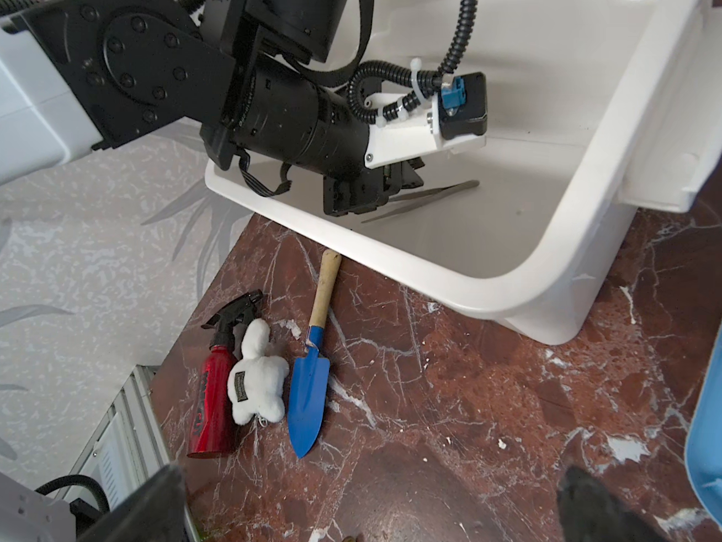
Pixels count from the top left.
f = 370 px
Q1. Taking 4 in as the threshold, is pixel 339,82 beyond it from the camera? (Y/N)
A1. Y.

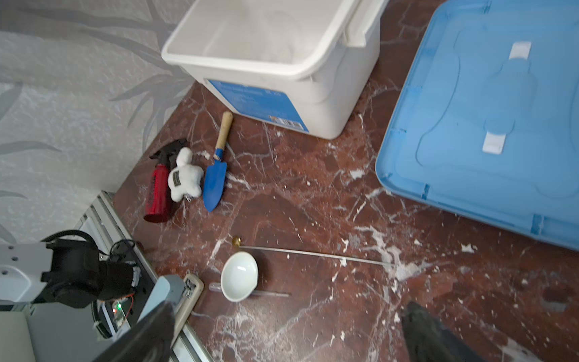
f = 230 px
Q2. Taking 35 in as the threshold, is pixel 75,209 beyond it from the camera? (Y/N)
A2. N.

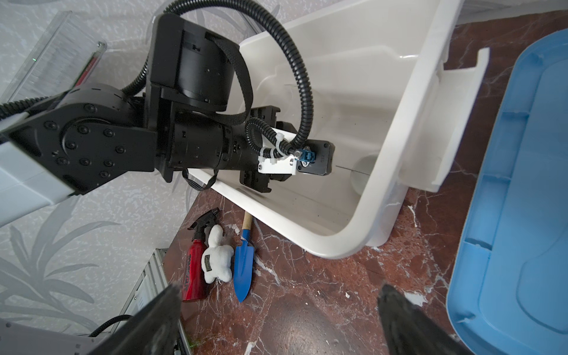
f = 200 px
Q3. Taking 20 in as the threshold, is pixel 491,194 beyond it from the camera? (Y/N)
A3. N.

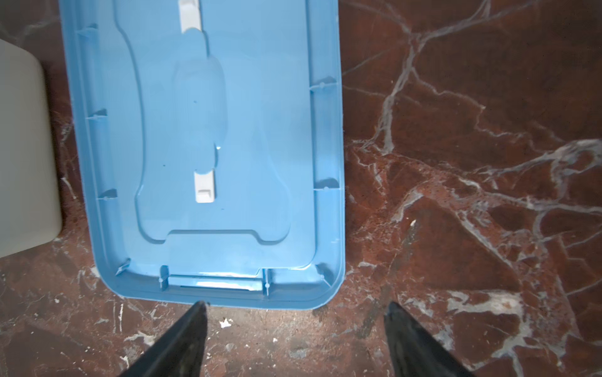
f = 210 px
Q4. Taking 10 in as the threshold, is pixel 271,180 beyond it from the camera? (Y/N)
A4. N.

